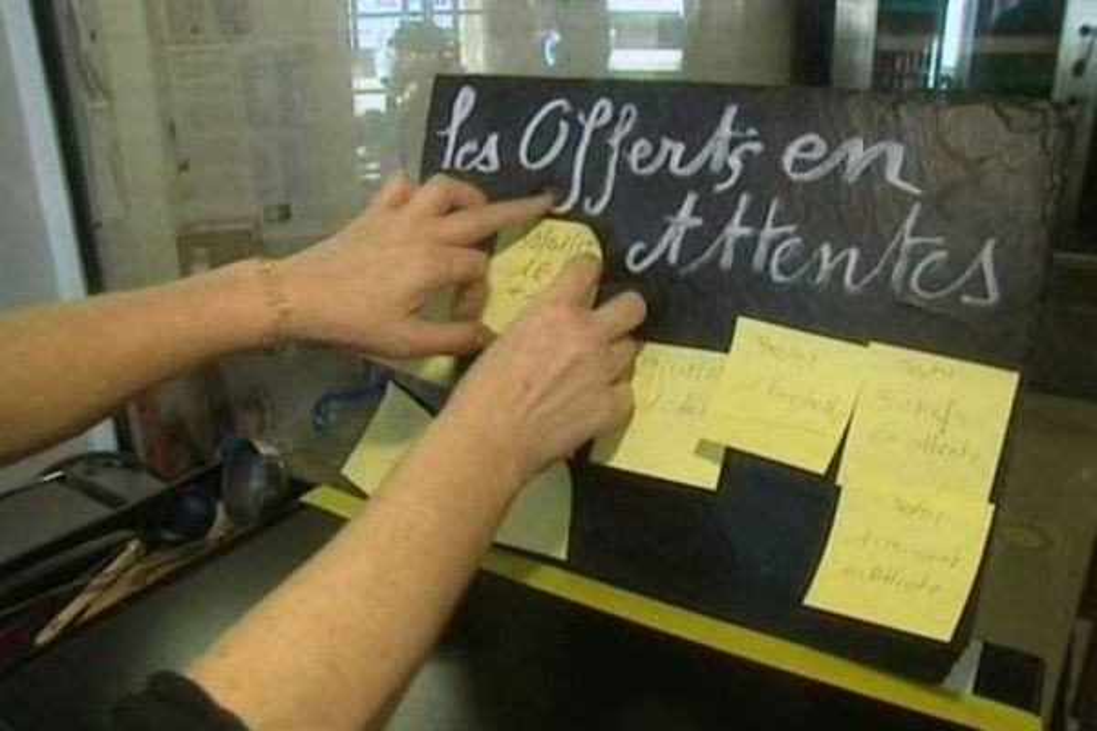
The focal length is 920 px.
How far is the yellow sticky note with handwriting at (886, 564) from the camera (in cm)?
52.4
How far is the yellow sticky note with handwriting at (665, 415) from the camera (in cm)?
60.2
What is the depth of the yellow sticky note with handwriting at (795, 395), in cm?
55.9
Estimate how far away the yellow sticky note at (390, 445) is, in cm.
73.9
